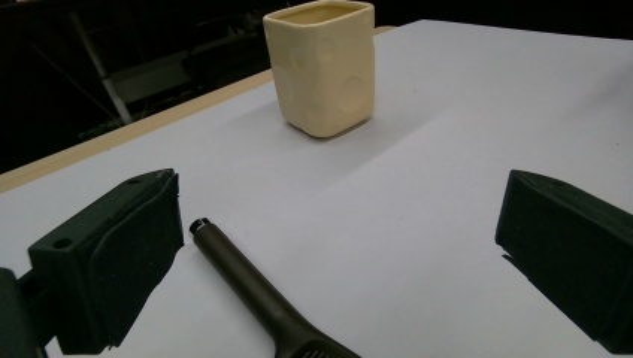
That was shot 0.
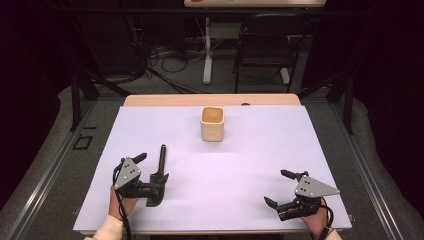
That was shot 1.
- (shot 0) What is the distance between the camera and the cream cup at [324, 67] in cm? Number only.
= 27.3
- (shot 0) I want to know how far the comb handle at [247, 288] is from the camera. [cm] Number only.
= 18.4
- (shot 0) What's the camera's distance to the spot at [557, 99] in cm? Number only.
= 34.0
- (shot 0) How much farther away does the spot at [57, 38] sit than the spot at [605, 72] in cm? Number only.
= 103.8
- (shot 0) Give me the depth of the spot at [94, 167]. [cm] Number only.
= 33.5
